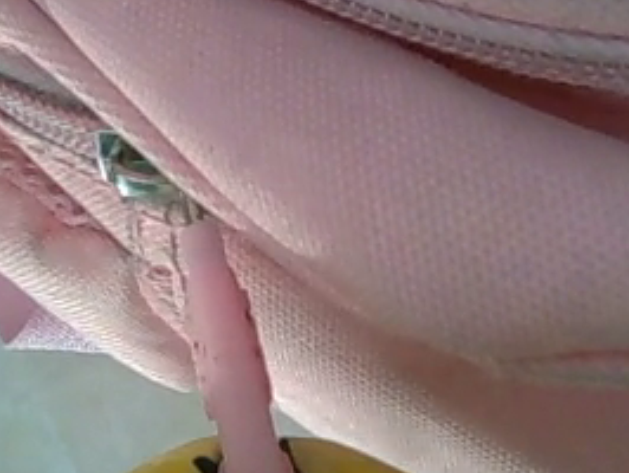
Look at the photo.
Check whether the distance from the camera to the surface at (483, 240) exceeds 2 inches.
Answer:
Yes.
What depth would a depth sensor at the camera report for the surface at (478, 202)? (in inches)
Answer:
3.6 inches.
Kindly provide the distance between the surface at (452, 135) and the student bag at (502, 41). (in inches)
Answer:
0.4 inches.
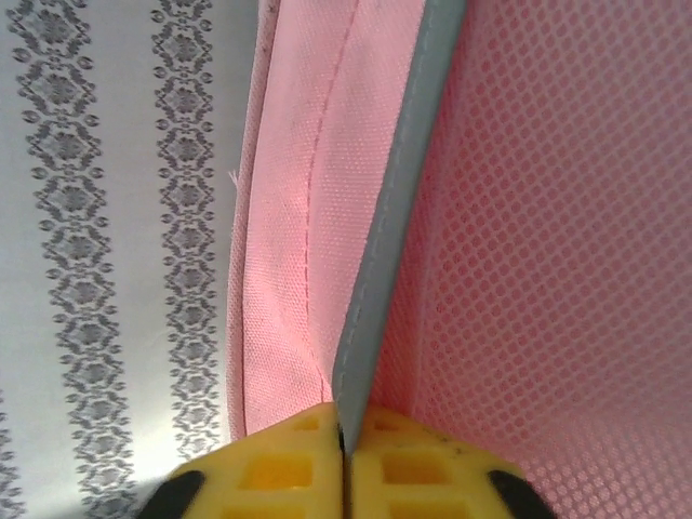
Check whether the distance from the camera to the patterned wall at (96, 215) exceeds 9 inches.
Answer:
Yes.
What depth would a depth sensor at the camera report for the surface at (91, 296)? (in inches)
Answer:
21.2 inches.
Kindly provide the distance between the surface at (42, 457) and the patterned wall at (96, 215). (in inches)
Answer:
13.4 inches.
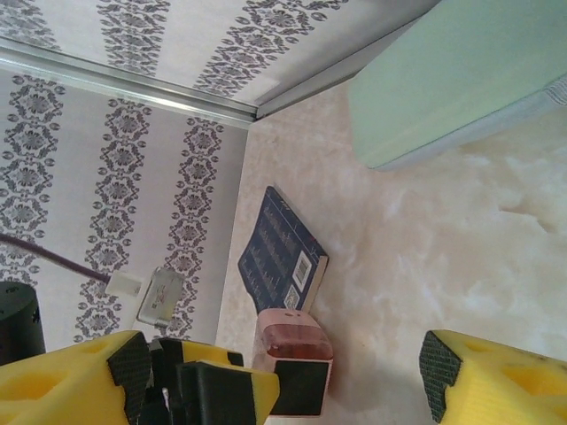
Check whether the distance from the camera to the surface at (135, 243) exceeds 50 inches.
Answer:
No.
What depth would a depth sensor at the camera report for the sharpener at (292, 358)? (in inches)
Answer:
10.7 inches.
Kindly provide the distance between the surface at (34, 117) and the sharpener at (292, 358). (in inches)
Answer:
22.2 inches.
